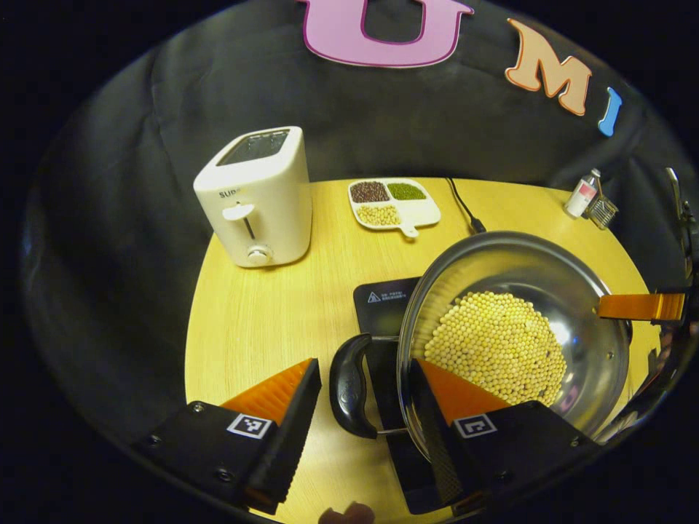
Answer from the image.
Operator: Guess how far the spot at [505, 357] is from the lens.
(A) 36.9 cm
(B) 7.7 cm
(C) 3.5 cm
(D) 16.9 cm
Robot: D
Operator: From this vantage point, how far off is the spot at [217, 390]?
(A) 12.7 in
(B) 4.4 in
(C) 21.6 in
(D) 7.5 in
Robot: D
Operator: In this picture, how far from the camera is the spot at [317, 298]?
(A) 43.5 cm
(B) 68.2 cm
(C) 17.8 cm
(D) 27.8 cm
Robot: D
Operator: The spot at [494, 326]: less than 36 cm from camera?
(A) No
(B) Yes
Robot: B
